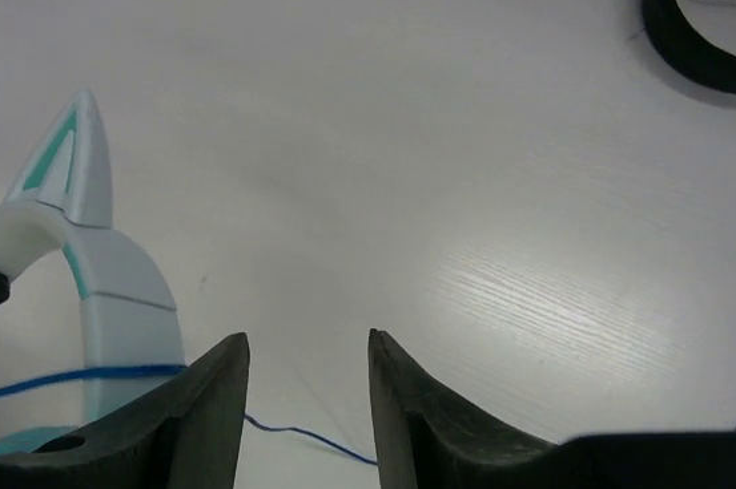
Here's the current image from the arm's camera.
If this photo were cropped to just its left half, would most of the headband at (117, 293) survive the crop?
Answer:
Yes.
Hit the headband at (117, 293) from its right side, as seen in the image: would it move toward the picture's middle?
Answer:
No.
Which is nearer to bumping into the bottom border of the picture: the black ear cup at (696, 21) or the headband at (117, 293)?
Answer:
The headband.
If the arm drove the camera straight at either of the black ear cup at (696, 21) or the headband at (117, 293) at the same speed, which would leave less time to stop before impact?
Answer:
The headband.
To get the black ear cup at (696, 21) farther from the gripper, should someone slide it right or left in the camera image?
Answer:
Right.
